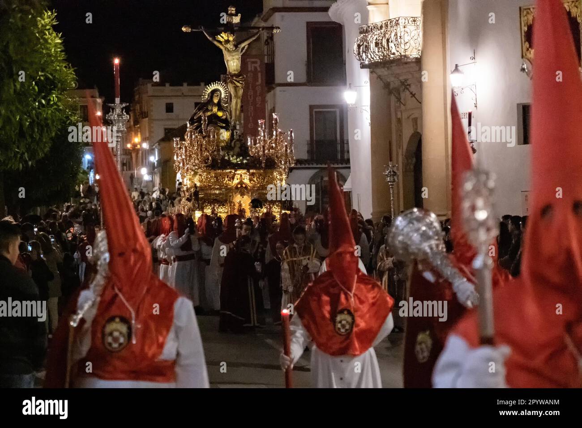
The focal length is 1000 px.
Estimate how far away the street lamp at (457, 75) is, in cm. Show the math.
Edge pixels: (456, 63), (456, 88)
Real span ≈ 37.8 cm
Span in the image = 88 − 63 = 25 px
Depth = focal length × real span ÷ span in the image = 1000 × 37.8 ÷ 25 = 1512.0 cm
